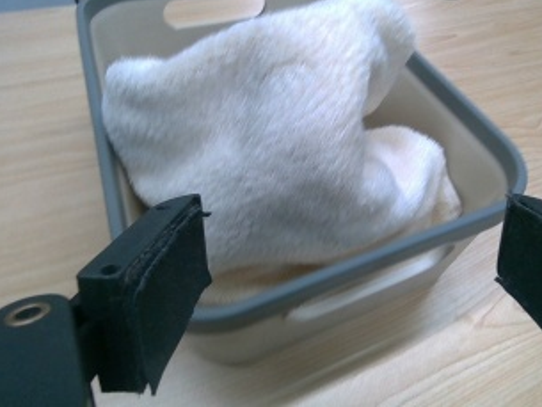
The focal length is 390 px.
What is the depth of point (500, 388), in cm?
21.0
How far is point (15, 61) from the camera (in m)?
0.355
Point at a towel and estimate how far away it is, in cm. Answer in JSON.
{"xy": [233, 116], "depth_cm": 15.0}
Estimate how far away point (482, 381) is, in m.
0.212
